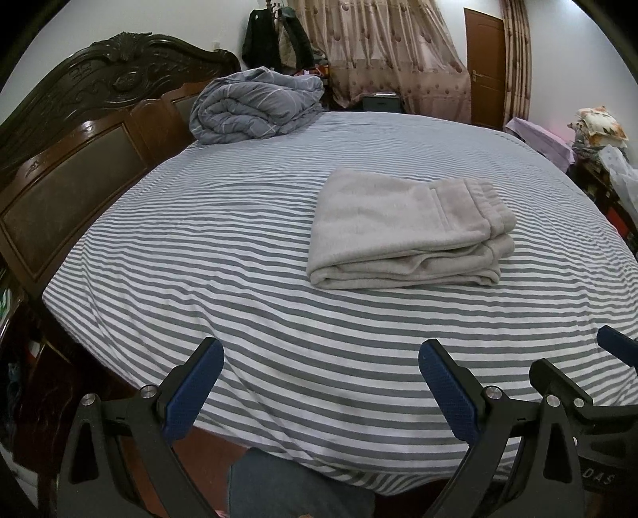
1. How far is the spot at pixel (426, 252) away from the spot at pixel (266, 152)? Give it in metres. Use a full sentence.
A string stretched from the spot at pixel (426, 252) to the spot at pixel (266, 152) would measure 0.659 m.
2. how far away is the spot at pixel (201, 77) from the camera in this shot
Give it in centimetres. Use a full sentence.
The range from the camera to the spot at pixel (201, 77) is 106.3 cm.
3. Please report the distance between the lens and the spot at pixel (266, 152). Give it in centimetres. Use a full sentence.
The range from the camera to the spot at pixel (266, 152) is 73.4 cm.
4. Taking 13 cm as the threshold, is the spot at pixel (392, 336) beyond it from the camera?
Yes.
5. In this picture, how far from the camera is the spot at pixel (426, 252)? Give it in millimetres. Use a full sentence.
Looking through the camera, the spot at pixel (426, 252) is about 283 mm away.
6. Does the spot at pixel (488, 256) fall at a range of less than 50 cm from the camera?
Yes.
